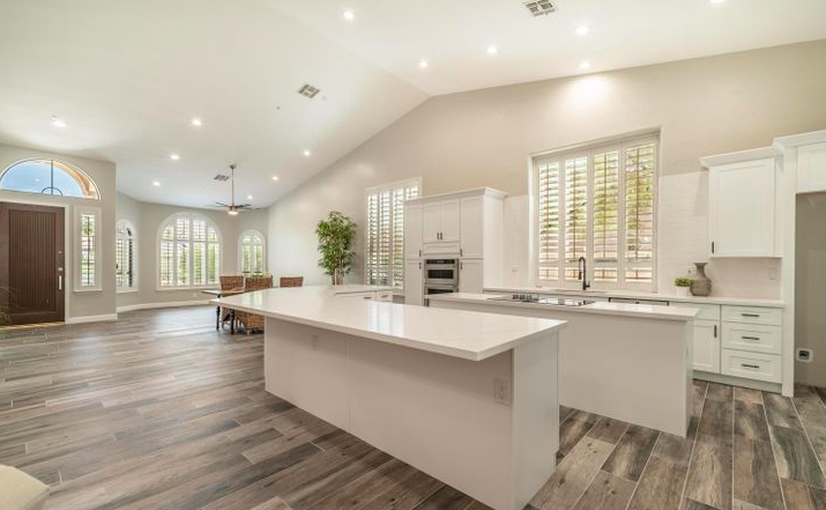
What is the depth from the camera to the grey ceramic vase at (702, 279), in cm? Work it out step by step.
Opposite edges: (701, 262), (701, 296)
Actual size across the view: about 38.0 cm
Apparent size = 296 - 262 = 34 px
Focal length: about 360 px
Distance from the camera = focal length * actual size / apparent size = 360 * 38.0 / 34 = 402.4 cm
